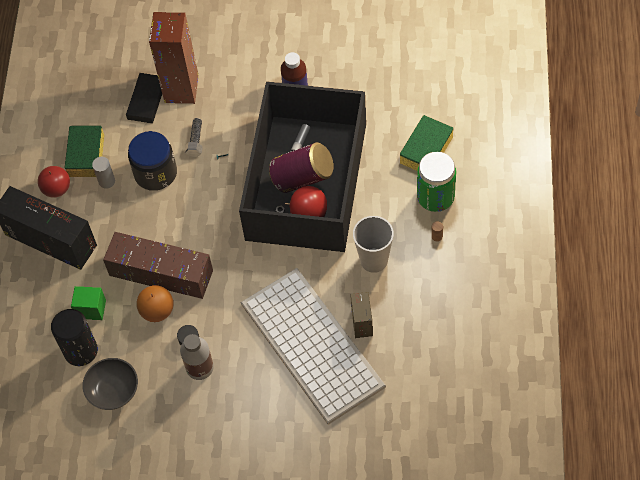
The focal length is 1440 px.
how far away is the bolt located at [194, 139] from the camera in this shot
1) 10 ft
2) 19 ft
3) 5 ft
1) 10 ft
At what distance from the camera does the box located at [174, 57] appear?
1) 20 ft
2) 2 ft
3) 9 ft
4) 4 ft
3) 9 ft
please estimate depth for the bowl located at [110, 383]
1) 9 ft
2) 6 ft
1) 9 ft
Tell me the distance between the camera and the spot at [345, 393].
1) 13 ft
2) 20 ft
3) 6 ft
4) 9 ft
4) 9 ft
